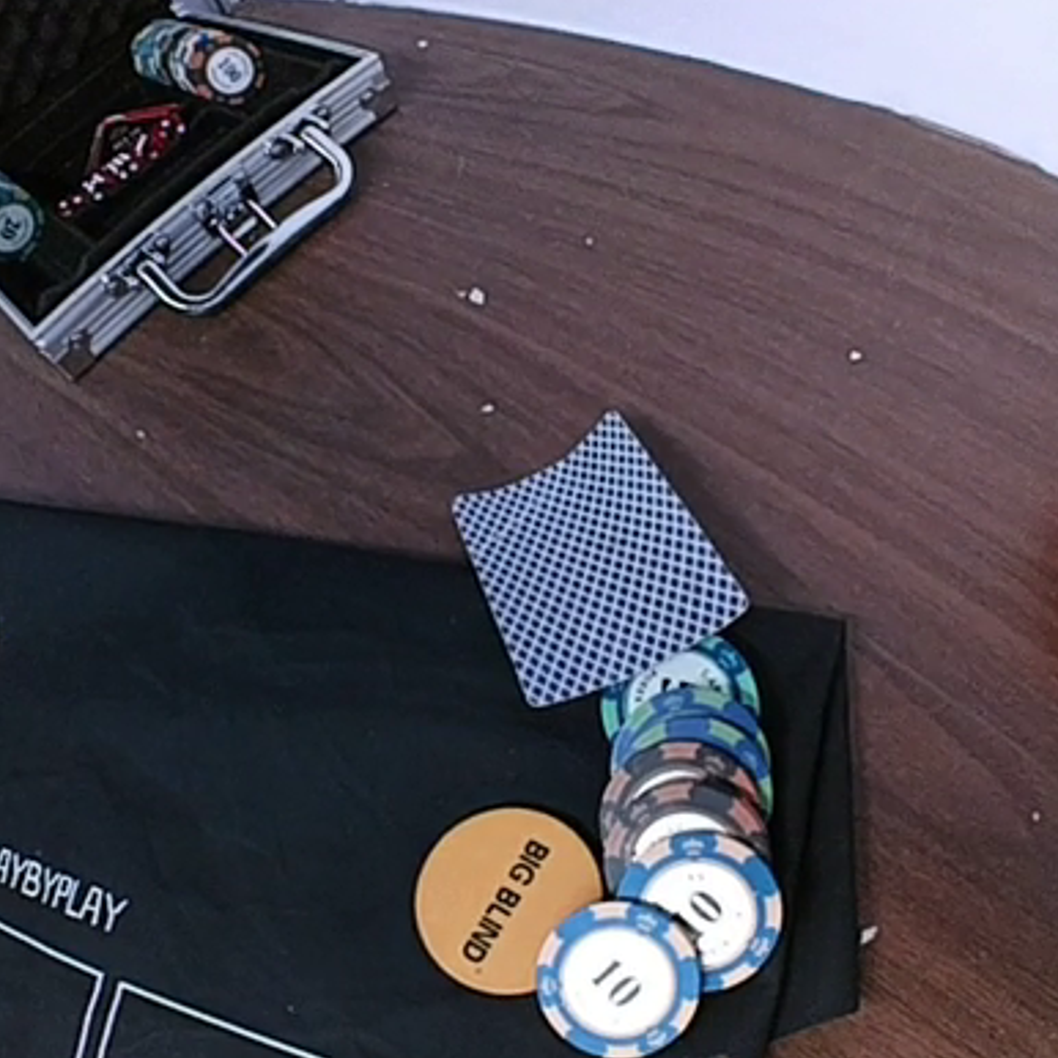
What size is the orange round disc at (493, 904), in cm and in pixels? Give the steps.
Real size: about 4.8 cm
Endpoints: (445, 969), (557, 820)
Size in pixels = sqrt((557 - 445)^2 + (969 - 820)^2) = 186 px
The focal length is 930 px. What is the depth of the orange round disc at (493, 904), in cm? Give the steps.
Distance = focal length * real size / size in pixels = 930 * 4.8 / 186 = 24.0 cm
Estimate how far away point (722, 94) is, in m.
0.354
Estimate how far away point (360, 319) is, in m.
0.342
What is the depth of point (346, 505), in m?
0.303
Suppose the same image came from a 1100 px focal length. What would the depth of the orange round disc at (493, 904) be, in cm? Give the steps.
Distance = focal length * real size / size in pixels = 1100 * 4.8 / 186 = 28.4 cm
